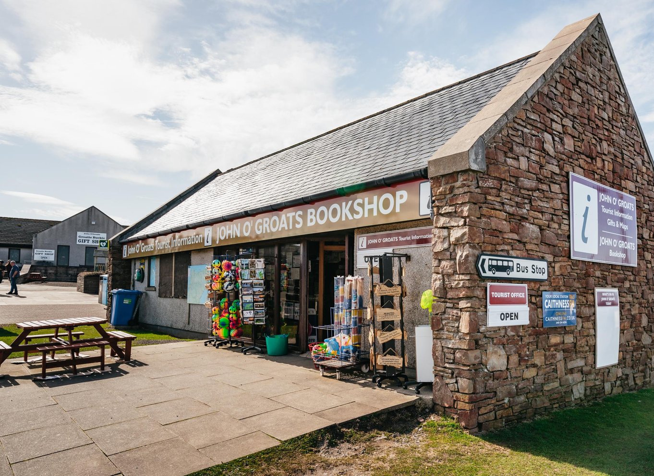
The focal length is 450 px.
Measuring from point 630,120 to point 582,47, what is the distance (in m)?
2.43

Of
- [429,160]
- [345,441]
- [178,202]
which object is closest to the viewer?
[345,441]

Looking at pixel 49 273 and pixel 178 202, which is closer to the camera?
pixel 178 202

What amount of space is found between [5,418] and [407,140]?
7.26m

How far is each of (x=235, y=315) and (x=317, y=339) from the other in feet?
6.54

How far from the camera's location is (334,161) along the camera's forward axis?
33.0 feet

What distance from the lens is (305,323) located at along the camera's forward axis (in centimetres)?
925

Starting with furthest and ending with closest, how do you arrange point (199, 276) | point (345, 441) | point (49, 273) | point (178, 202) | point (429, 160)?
1. point (49, 273)
2. point (178, 202)
3. point (199, 276)
4. point (429, 160)
5. point (345, 441)

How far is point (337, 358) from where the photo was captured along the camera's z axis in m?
7.47

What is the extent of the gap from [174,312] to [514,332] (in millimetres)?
10649

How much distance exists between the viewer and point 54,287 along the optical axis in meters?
30.0

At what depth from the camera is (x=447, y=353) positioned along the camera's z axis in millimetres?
5559

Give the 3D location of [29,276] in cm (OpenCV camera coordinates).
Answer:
(-2205, 286, 3356)

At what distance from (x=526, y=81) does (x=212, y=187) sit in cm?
1232

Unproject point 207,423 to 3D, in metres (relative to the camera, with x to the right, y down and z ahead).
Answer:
(-1.32, 2.04, 4.99)

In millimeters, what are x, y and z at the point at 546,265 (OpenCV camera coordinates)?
(3174, 399, 6551)

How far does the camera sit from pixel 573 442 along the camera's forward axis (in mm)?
5414

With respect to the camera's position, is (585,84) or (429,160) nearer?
(429,160)

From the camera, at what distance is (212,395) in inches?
241

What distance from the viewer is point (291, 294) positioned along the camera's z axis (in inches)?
382

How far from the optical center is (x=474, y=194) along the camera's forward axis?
5.56 meters

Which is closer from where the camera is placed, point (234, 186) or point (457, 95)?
point (457, 95)

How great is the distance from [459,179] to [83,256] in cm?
4152
